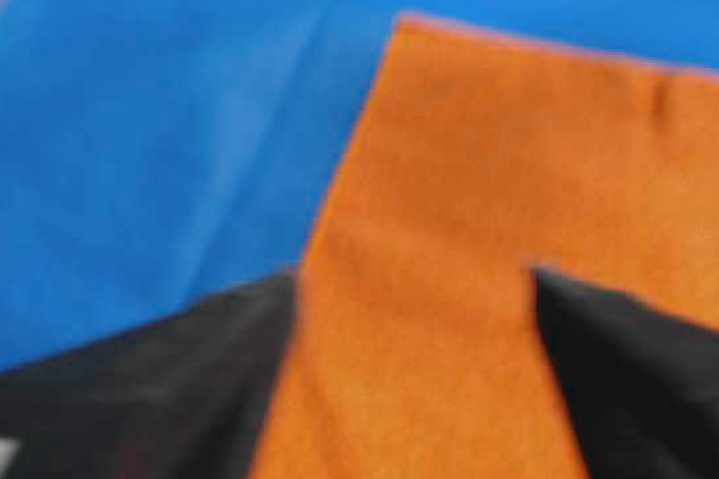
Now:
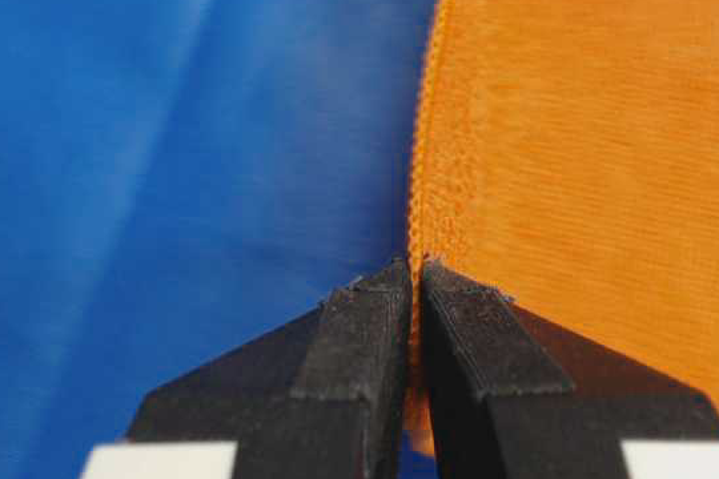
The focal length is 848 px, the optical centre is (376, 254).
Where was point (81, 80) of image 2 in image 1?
[122, 308]
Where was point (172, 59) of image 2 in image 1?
[183, 297]
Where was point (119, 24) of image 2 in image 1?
[150, 274]
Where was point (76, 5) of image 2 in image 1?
[122, 261]
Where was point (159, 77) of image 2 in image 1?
[174, 308]
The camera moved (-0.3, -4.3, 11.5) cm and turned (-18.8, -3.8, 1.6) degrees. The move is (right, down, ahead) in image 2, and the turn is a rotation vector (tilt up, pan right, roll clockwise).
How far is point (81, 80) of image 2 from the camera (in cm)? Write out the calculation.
In image 1: (122, 308)
Lens distortion: small
Corrected for the turn = (122, 308) rotated by (18.8, 3.8, -1.6) degrees = (173, 32)
Disparity in x = 173 - 81 = 92 px
Pixels from centre = 173 - 376 = -203 px
Depth = (focal length × move right - pixels from centre × move ahead) / disparity = (848 × (-0.3) - (-203) × 11.5) / 92 = (-254.4 - (-2334.5)) / 92 = 2080.1 / 92 = 22.6 cm
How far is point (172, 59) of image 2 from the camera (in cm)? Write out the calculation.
In image 1: (183, 297)
Lens distortion: small
Corrected for the turn = (183, 297) rotated by (18.8, 3.8, -1.6) degrees = (233, 19)
Disparity in x = 233 - 172 = 61 px
Pixels from centre = 233 - 376 = -143 px
Depth = (focal length × move right - pixels from centre × move ahead) / disparity = (848 × (-0.3) - (-143) × 11.5) / 61 = (-254.4 - (-1644.5)) / 61 = 1390.1 / 61 = 22.8 cm
